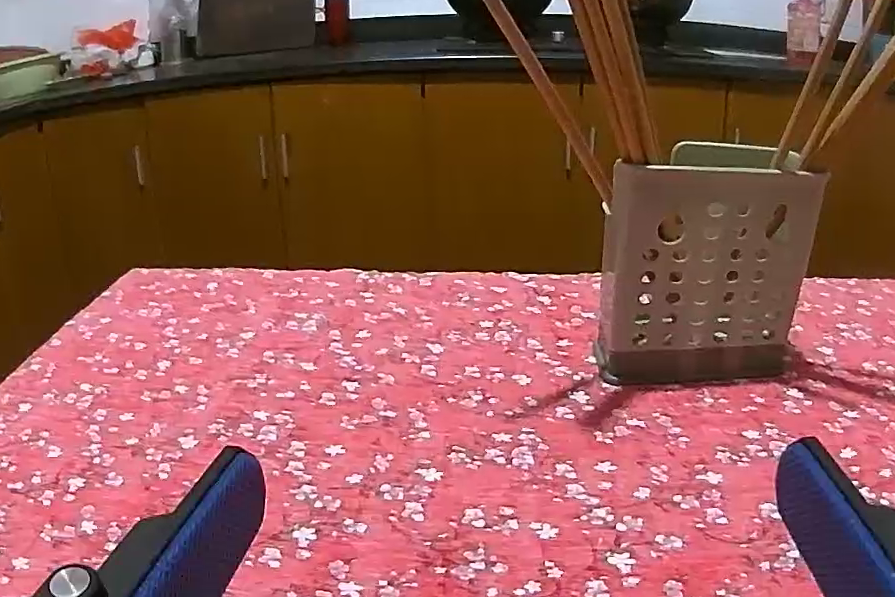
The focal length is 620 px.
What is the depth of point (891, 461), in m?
0.300
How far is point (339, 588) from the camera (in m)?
0.228
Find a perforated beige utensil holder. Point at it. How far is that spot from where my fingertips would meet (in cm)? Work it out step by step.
Where the fingertips would meet: pixel (520, 431), depth ≈ 13.1 cm
Perforated beige utensil holder: pixel (703, 255), depth ≈ 35.6 cm
Ahead = object depth - fingertip depth = 35.6 - 13.1 = 22.5 cm
Right of the fingertips ≈ 10.8 cm
Down from the fingertips ≈ -4.4 cm
Straight-line distance = sqrt(ahead^2 + right^2 + down^2) = sqrt(22.5^2 + 10.8^2 + (-4.4)^2) = 25.3 cm
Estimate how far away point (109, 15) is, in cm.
171.1
